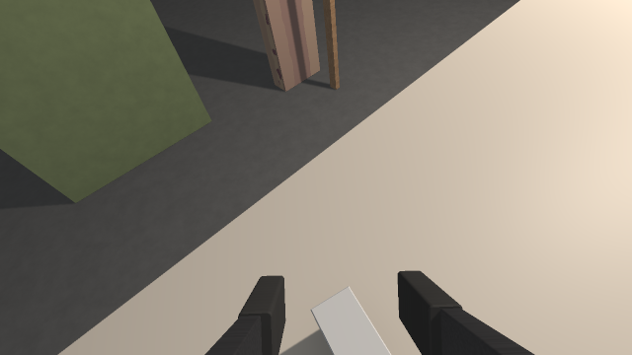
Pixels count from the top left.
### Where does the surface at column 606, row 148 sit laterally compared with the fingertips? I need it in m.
right by 0.341 metres

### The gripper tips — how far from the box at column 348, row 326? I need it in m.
0.087 metres

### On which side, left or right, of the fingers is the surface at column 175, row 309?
left

